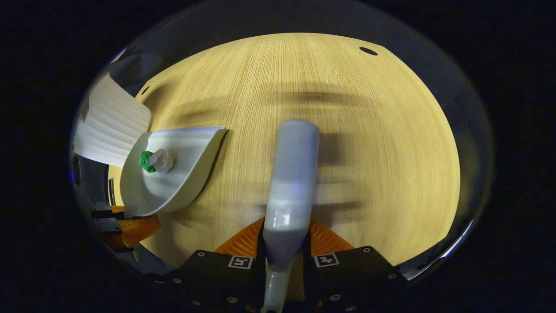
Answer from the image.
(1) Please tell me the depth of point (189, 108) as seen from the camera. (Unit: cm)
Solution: The depth is 20.4cm.
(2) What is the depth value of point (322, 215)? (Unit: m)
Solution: That's 0.139m.
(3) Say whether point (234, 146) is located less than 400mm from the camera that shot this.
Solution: Yes.
